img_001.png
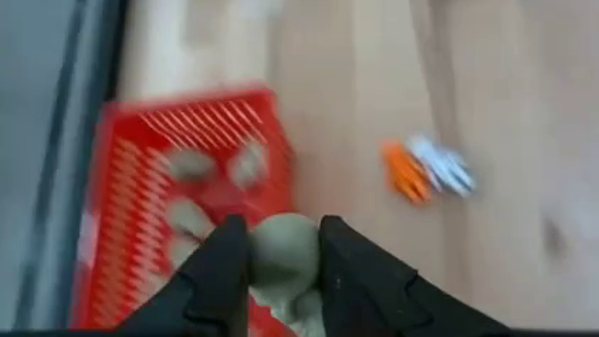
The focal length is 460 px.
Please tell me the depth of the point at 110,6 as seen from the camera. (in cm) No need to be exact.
35 cm.
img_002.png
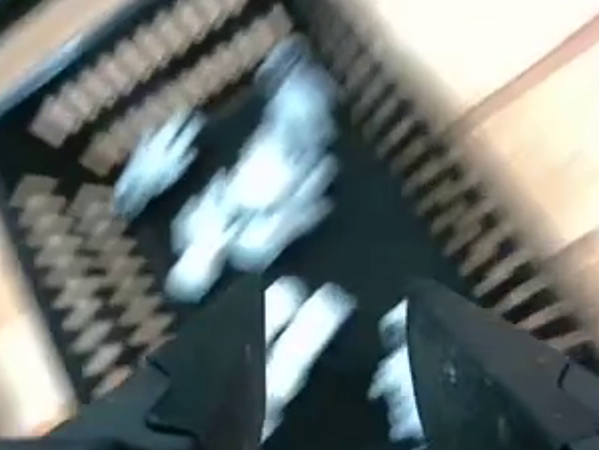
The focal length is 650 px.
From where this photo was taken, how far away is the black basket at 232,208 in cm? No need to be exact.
20 cm.
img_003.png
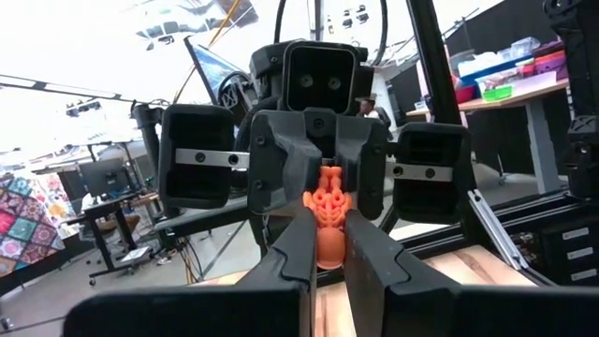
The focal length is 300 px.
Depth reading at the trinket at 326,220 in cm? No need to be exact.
10 cm.
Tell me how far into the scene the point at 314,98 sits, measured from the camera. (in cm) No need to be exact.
20 cm.
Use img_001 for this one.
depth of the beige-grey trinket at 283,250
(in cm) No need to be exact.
10 cm.
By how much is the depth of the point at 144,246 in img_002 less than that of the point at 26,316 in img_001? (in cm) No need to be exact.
120 cm.
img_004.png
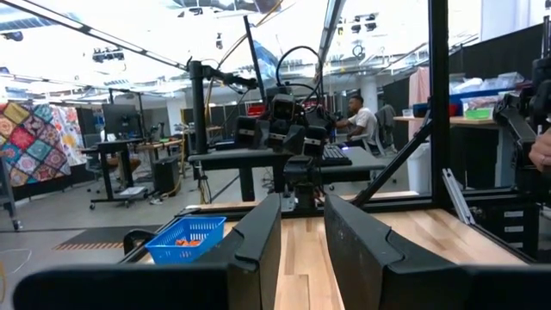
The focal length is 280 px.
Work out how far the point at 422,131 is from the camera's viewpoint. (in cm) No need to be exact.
71 cm.
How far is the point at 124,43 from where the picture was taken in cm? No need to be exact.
385 cm.
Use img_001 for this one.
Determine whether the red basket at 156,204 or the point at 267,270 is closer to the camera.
The point at 267,270.
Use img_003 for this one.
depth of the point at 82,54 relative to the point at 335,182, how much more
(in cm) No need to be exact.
326 cm.
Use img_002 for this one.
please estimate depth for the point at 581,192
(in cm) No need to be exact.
19 cm.
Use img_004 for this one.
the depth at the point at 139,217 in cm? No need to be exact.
343 cm.
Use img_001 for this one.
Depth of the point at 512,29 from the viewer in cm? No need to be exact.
25 cm.
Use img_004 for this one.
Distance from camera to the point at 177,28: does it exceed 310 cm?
Yes.
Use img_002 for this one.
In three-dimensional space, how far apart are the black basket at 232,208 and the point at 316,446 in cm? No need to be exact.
7 cm.
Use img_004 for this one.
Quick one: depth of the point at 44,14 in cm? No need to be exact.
278 cm.
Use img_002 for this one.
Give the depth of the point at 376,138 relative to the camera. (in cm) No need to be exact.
20 cm.
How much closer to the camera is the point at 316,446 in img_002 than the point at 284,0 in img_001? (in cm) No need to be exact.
12 cm.
